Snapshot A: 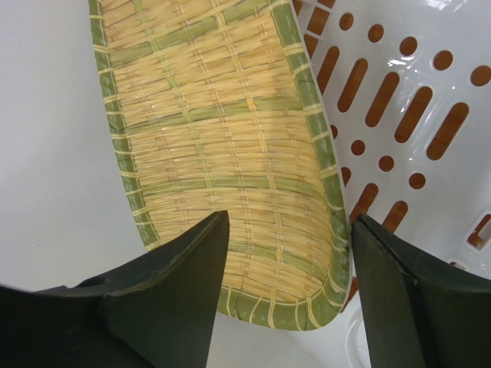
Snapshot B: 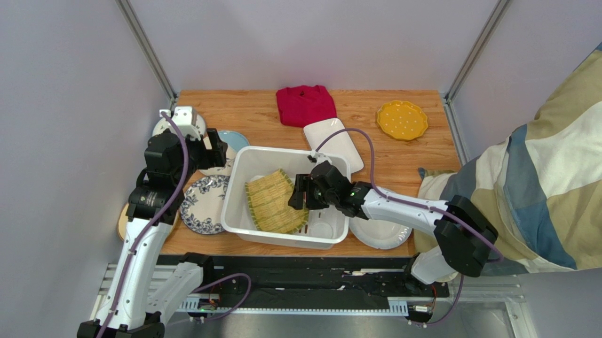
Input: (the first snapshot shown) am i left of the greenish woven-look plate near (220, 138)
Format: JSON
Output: {"estimate": false}
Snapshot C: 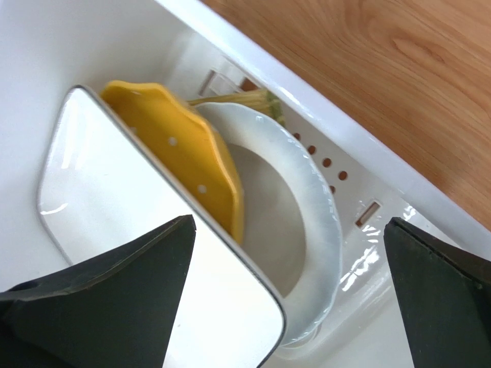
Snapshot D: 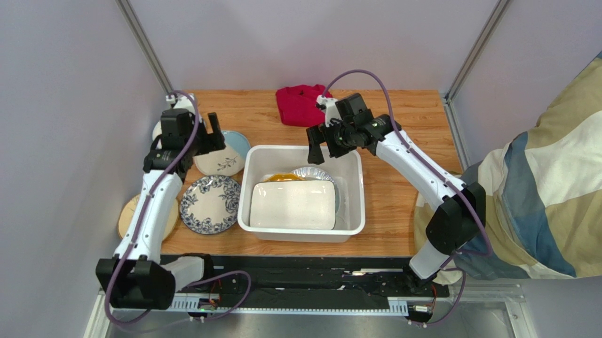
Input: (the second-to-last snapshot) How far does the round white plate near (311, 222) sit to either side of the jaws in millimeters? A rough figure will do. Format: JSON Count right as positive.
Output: {"right_mm": 17}
